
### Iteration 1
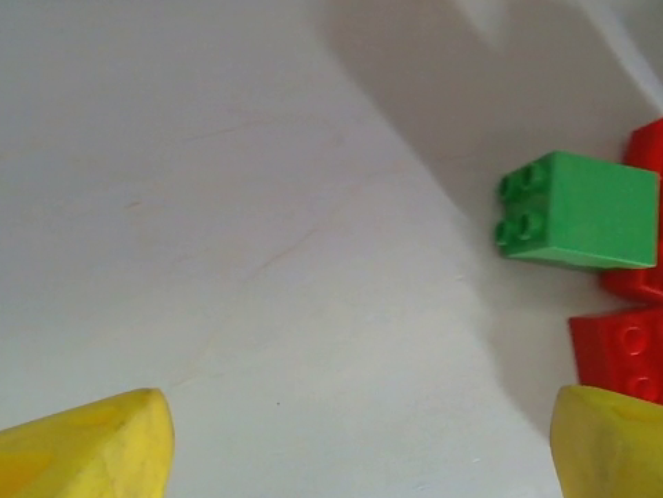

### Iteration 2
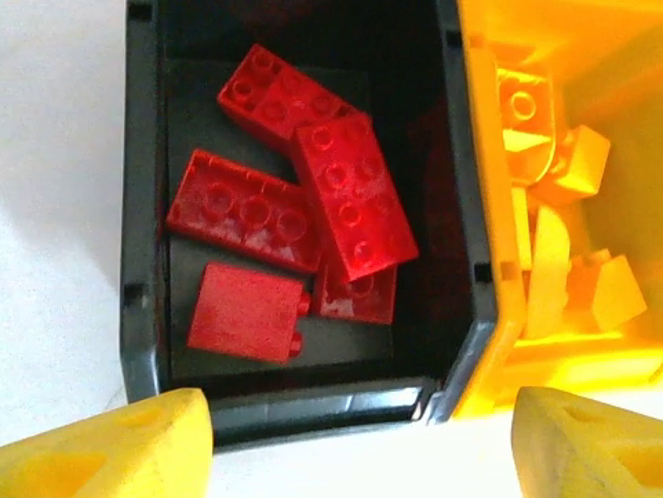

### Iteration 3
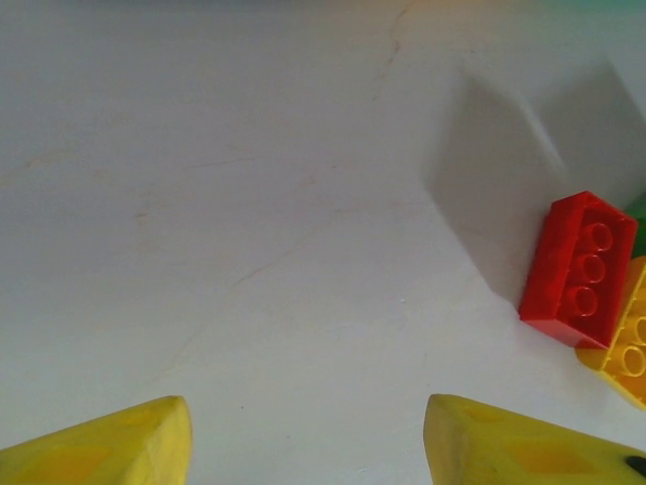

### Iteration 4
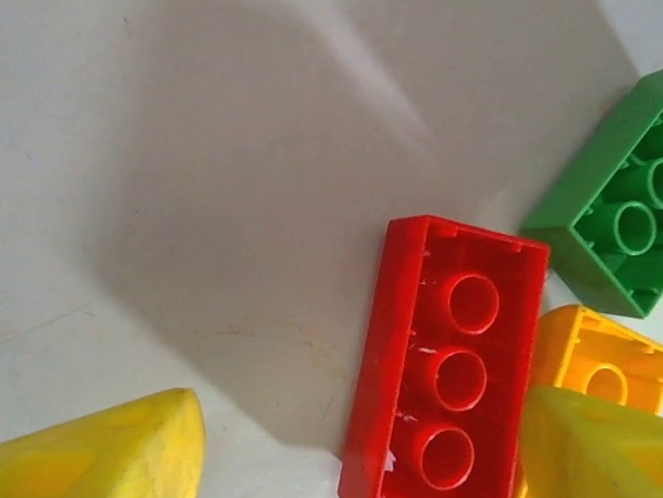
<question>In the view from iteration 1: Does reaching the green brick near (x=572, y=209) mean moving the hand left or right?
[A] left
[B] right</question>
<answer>B</answer>
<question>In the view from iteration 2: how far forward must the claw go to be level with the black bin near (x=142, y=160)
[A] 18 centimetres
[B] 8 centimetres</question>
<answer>B</answer>
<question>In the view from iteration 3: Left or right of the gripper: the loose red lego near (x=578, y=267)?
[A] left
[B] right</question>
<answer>B</answer>
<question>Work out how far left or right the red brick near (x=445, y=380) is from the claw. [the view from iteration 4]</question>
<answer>right: 2 centimetres</answer>
